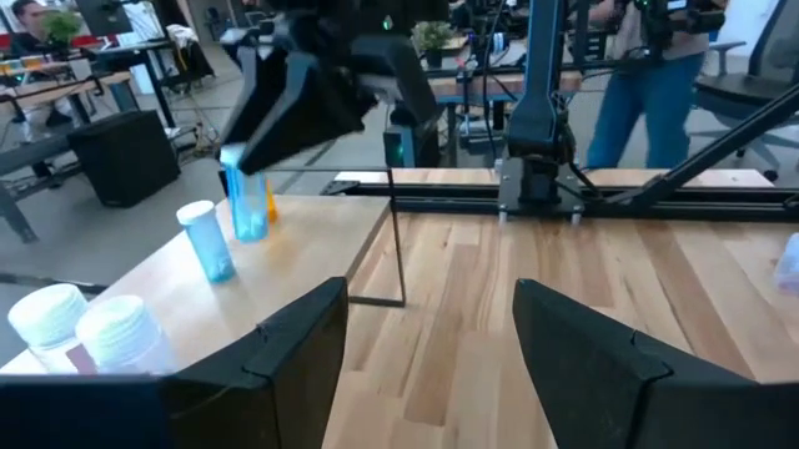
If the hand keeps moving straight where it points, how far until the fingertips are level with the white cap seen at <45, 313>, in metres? 0.090 metres.
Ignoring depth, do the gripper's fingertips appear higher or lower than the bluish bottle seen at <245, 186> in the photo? Lower.
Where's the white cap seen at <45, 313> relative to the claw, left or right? Left.
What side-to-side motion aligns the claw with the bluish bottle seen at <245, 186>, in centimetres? Left: 11.5 centimetres.
